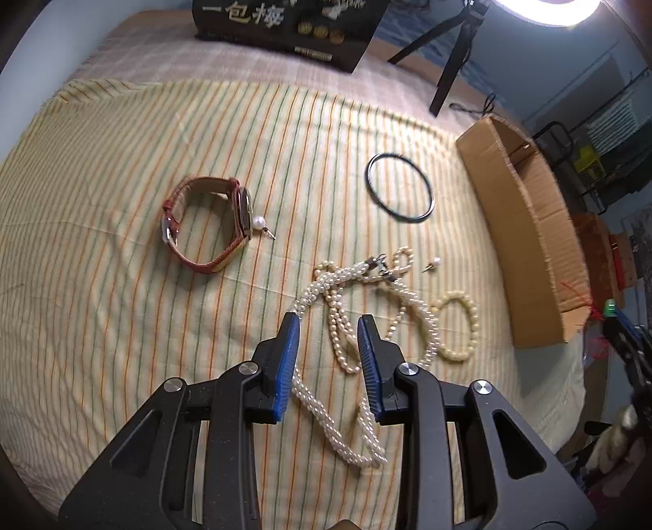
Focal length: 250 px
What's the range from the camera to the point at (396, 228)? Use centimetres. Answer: 19.2 centimetres
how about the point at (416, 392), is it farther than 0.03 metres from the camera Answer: yes
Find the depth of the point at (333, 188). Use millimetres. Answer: 185 millimetres
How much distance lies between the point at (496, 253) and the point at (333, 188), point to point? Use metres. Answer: 0.186 metres
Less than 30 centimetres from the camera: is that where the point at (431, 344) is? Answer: yes
